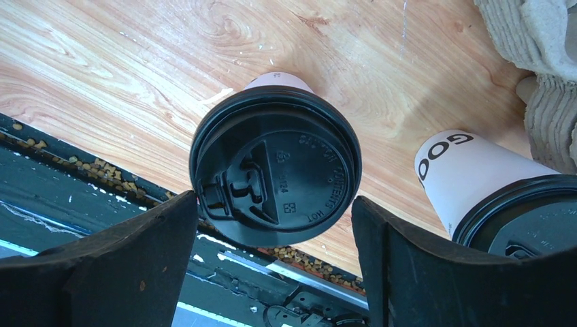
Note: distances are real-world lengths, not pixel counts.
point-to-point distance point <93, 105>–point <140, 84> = 4.8 centimeters
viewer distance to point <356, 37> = 22.7 centimeters
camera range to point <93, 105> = 24.9 centimeters
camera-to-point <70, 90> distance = 24.2 centimeters
